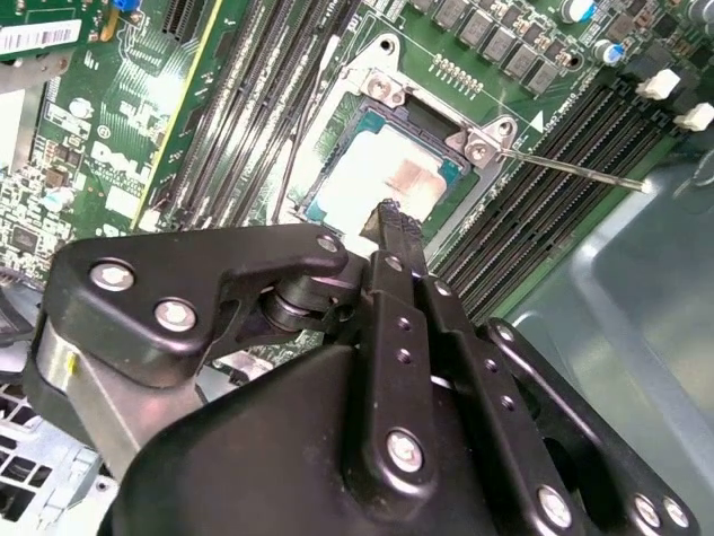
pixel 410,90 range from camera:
6.5 in.
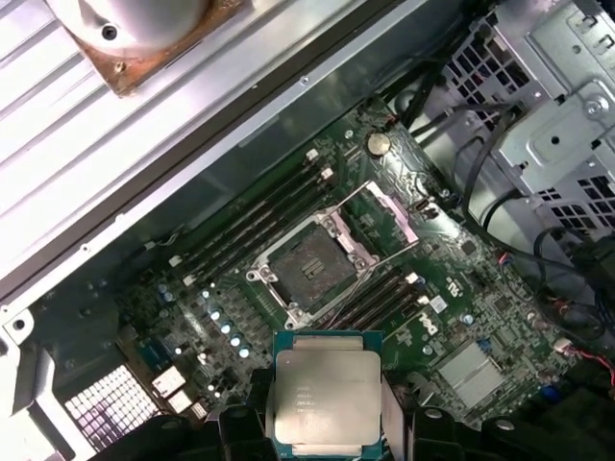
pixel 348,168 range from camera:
13.4 in.
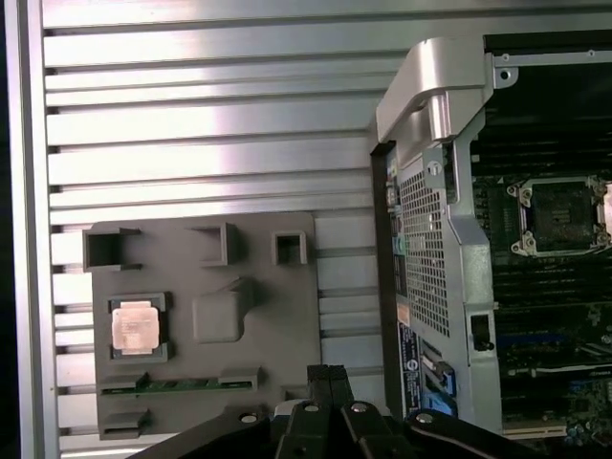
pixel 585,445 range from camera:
14.1 in.
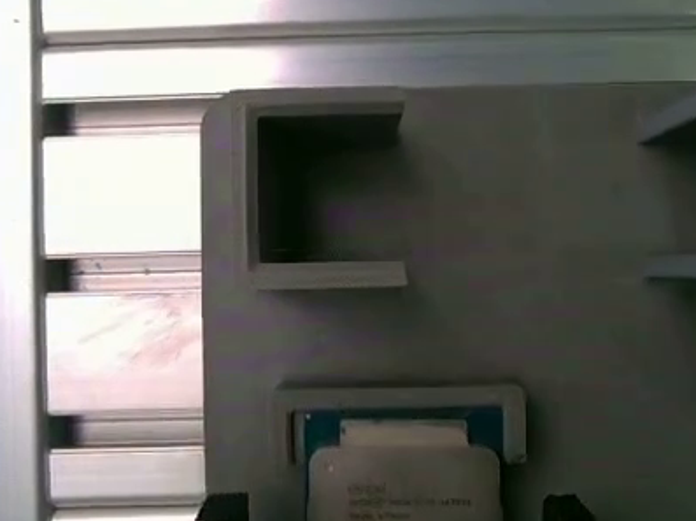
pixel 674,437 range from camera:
6.7 in.
